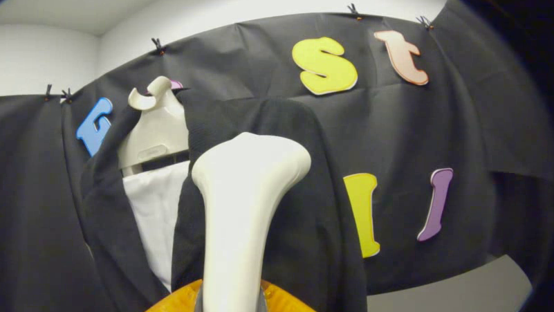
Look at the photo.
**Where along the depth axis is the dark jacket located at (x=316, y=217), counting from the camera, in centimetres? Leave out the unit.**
21.6

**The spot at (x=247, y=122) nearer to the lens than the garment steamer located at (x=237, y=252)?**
No

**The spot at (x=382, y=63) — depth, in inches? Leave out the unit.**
24.9

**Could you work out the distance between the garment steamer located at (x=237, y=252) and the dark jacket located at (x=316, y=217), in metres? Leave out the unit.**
0.127

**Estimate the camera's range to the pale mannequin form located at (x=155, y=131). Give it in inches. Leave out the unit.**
9.9

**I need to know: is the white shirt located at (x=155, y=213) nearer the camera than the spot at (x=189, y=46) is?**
Yes

